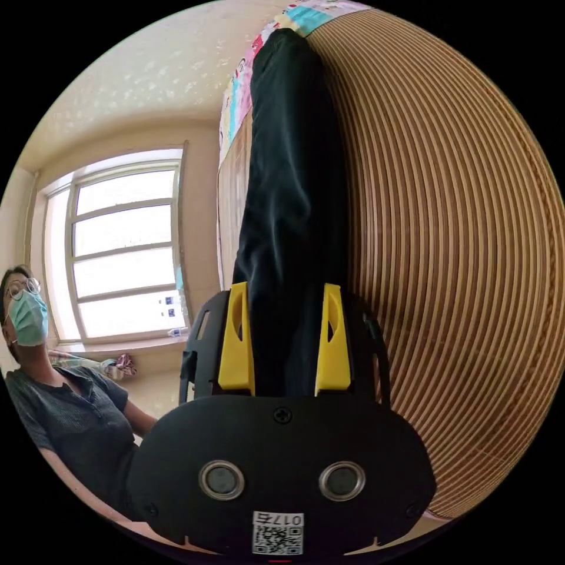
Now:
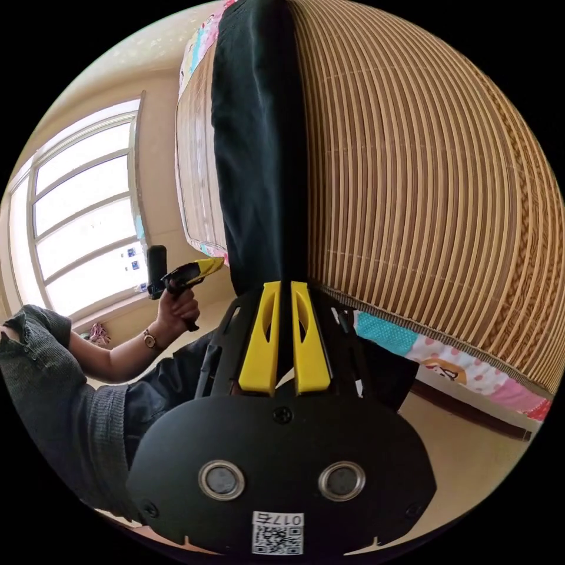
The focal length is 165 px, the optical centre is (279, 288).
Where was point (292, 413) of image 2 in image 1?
on the gripper
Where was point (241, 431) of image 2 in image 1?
on the gripper
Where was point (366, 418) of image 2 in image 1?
on the gripper
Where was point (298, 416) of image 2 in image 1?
on the gripper
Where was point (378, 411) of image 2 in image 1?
on the gripper
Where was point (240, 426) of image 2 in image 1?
on the gripper
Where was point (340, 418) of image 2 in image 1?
on the gripper
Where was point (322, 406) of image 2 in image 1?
on the gripper
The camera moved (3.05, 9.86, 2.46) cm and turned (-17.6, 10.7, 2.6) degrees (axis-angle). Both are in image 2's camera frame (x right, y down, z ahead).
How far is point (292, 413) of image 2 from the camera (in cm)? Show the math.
Same point in image 1: it moves with the camera, so can't triangulate
Estimated depth ≈ 4.5 cm
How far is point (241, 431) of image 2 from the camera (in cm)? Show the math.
Same point in image 1: it moves with the camera, so can't triangulate
Estimated depth ≈ 3.9 cm
